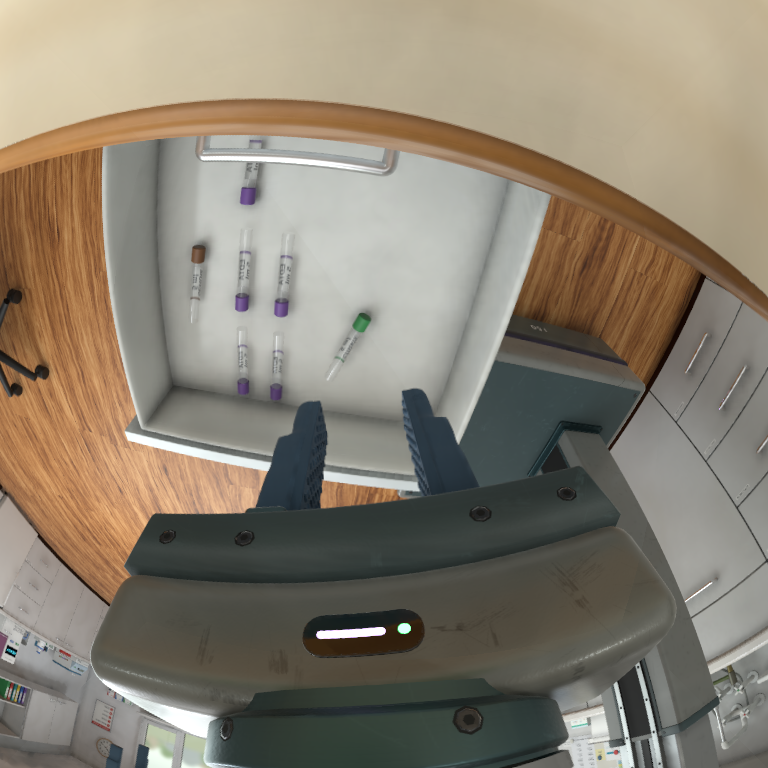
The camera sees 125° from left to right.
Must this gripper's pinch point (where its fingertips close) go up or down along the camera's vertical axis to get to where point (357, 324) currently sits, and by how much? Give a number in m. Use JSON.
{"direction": "up", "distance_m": 0.079}

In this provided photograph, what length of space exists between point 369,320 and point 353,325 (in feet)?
0.063

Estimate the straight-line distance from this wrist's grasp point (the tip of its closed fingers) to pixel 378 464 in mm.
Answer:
257

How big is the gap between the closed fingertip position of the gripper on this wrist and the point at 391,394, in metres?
0.290

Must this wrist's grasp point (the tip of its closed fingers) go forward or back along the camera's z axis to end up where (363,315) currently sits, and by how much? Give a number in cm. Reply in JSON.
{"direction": "forward", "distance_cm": 21.6}

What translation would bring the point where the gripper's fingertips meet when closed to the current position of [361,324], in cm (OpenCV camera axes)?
(-1.5, -7.9, 21.5)

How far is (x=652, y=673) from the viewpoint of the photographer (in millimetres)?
277

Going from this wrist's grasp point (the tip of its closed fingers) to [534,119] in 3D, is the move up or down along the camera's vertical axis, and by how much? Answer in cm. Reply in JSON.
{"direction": "up", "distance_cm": 4.3}

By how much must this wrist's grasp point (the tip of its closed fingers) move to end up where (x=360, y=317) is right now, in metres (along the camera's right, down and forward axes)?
(-0.016, -0.086, 0.213)

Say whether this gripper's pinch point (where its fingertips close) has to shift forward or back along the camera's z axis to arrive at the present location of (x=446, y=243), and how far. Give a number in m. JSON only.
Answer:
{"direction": "forward", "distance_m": 0.179}

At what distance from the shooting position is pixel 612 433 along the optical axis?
733 mm

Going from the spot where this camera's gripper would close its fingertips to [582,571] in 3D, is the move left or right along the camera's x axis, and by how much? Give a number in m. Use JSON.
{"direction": "right", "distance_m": 0.044}

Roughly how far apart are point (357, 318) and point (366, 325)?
13mm

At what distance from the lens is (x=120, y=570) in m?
1.979

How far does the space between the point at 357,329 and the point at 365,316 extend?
0.017m

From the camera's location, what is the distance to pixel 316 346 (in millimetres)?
411

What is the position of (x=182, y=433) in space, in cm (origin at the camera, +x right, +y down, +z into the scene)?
(-24.5, 6.0, 37.7)

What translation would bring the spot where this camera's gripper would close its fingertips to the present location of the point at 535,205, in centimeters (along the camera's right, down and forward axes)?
(13.3, -16.0, 8.1)

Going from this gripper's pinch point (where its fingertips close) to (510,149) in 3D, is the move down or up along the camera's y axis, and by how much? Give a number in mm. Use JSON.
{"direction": "up", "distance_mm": 40}

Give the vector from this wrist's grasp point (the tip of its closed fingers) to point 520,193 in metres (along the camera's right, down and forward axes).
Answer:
(0.134, -0.188, 0.110)
